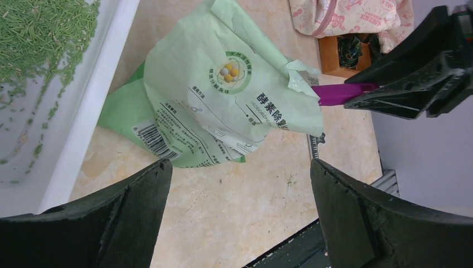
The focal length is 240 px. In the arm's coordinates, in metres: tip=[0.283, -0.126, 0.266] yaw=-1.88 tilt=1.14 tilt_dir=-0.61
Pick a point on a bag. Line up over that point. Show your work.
Bag: pixel (219, 90)
Where the gripper would land: (147, 172)
Error right in the image ≈ 0.032 m
Error up in the image ≈ 0.084 m
Image right, in the arm's axes = (cos(yaw), sin(yaw)) = (cos(-1.88), sin(-1.88)) = (-0.304, -0.953)
Image up, in the arm's axes = (-sin(yaw), cos(yaw)) = (0.953, -0.304)
Move = error right · image right + error up · image up = 0.032 · (-0.304, -0.953) + 0.084 · (0.953, -0.304) = (0.070, -0.056) m
New position = tip + move = (0.283, -0.126) + (0.070, -0.056) = (0.353, -0.182) m
Length of the move = √(0.070² + (-0.056)²) = 0.090 m
Lined up to begin with (within 0.02 m)? 0.090 ≥ 0.02, so no
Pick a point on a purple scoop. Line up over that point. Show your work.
Purple scoop: pixel (336, 94)
Where the gripper would land: (147, 172)
Error right in the image ≈ 0.169 m
Error up in the image ≈ 0.093 m
Image right, in the arm's axes = (cos(yaw), sin(yaw)) = (cos(-1.88), sin(-1.88)) = (-0.304, -0.953)
Image up, in the arm's axes = (-sin(yaw), cos(yaw)) = (0.953, -0.304)
Move = error right · image right + error up · image up = 0.169 · (-0.304, -0.953) + 0.093 · (0.953, -0.304) = (0.037, -0.189) m
New position = tip + move = (0.283, -0.126) + (0.037, -0.189) = (0.320, -0.315) m
Length of the move = √(0.037² + (-0.189)²) = 0.193 m
Lined up to begin with (within 0.02 m)? 0.193 ≥ 0.02, so no
